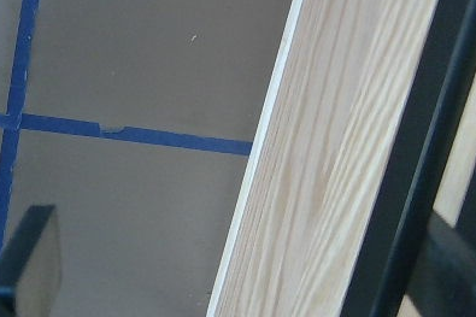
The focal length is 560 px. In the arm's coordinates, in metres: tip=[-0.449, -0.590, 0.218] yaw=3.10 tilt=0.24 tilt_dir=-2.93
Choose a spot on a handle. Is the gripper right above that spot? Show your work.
Handle: at (441, 98)
Where the gripper would land: (134, 96)
Offset right in the picture ≈ 0.036 m
Offset up in the picture ≈ 0.040 m
Picture right, in the arm's axes = (cos(yaw), sin(yaw)) = (cos(3.10), sin(3.10)) = (-0.999, 0.042)
Picture up, in the arm's axes = (-sin(yaw), cos(yaw)) = (-0.042, -0.999)
Move = offset right * picture right + offset up * picture up = 0.036 * (-0.999, 0.042) + 0.040 * (-0.042, -0.999) = (-0.038, -0.038) m
New position = tip + move = (-0.449, -0.590) + (-0.038, -0.038) = (-0.487, -0.628) m
Length of the move = sqrt((-0.038)^2 + (-0.038)^2) = 0.054 m
Lined up (within 0.02 m)? 0.054 >= 0.02, so no
